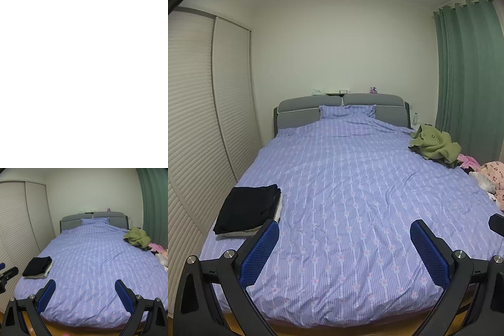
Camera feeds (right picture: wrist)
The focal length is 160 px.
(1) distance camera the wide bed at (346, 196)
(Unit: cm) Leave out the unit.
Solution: 79.6
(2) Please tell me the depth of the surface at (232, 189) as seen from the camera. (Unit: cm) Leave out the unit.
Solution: 74.7
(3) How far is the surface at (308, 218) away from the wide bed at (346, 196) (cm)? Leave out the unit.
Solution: 22.7
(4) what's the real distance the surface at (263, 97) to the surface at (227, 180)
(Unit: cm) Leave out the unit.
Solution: 135.9
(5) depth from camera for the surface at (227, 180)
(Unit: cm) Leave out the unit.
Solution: 151.4
